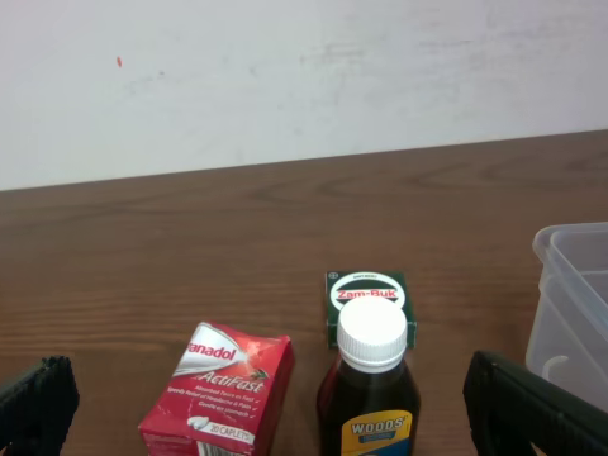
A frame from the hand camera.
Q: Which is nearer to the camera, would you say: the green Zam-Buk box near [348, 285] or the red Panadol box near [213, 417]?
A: the red Panadol box
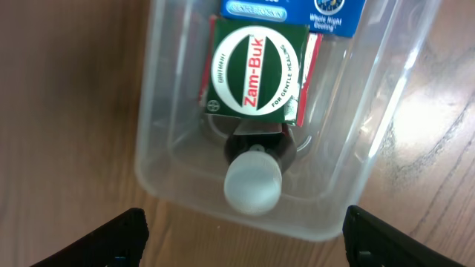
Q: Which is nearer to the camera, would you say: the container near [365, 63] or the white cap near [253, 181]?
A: the white cap
